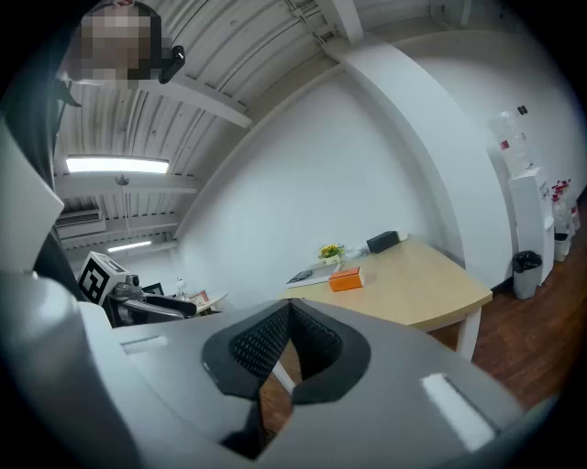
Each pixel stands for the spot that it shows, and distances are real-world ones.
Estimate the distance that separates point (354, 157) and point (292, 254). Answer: Measured in 3D, the distance from point (354, 157) to point (292, 254) is 1176 mm.
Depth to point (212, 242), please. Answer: Looking through the camera, point (212, 242) is about 2313 mm away.
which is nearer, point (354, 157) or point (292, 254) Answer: In this photo, of point (354, 157) and point (292, 254), the one closer to the camera is point (354, 157).
